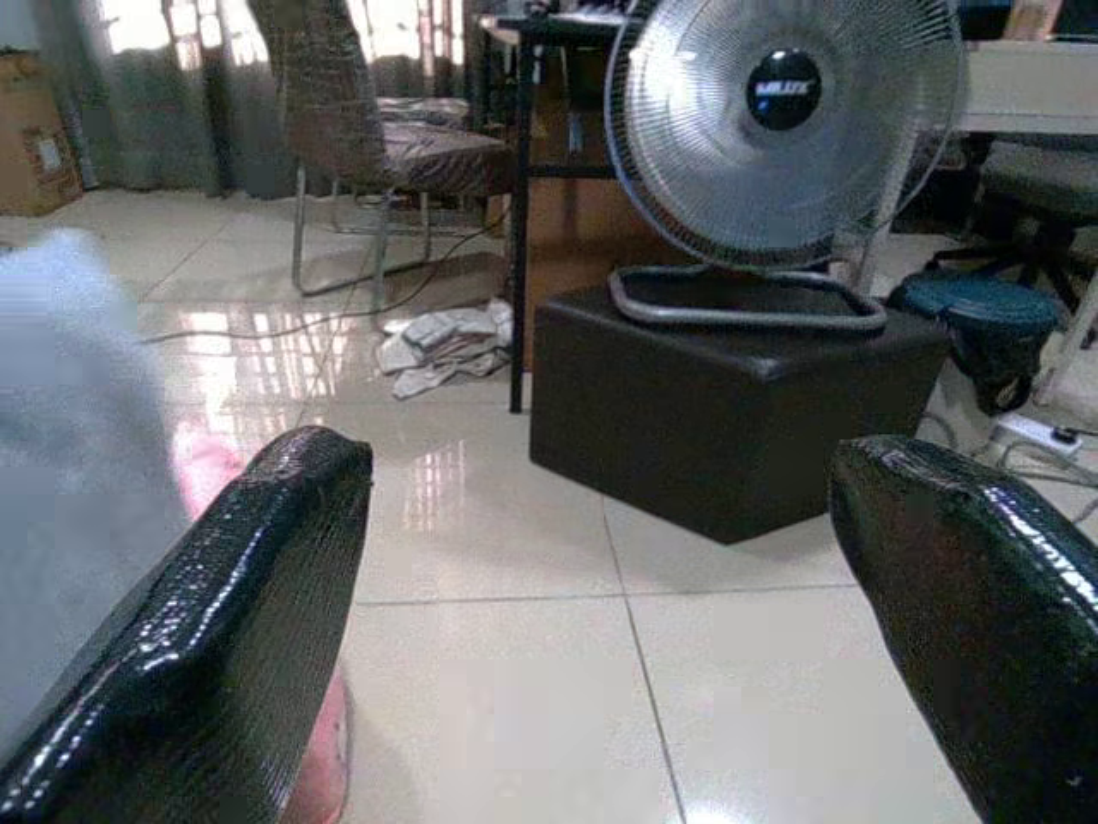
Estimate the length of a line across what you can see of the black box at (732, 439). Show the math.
Physical size ≈ 31.7 cm
Edges: (724, 541), (742, 331)
Size in the image = √((742 − 724)² + (541 − 331)²) = 211 px
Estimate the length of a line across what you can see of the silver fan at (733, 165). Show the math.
Physical size ≈ 44.1 cm
Edges: (615, 165), (934, 165)
Size in the image = 934 − 615 = 319 px
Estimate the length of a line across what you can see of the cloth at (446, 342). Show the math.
Physical size ≈ 14.1 cm
Edges: (438, 313), (456, 374)
Size in the image = √((456 − 438)² + (374 − 313)²) = 64 px
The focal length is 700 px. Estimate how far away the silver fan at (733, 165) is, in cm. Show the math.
Depth = focal length × physical size / size in the image = 700 × 44.1 / 319 = 96.8 cm
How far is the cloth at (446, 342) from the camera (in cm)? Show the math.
Depth = focal length × physical size / size in the image = 700 × 14.1 / 64 = 154.2 cm
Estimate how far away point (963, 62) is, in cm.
90.5
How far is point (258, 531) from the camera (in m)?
0.068
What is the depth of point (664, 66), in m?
0.931
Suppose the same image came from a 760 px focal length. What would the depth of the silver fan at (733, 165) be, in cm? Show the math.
Depth = focal length × physical size / size in the image = 760 × 44.1 / 319 = 105.1 cm
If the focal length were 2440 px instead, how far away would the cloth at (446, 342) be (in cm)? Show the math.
Depth = focal length × physical size / size in the image = 2440 × 14.1 / 64 = 537.6 cm
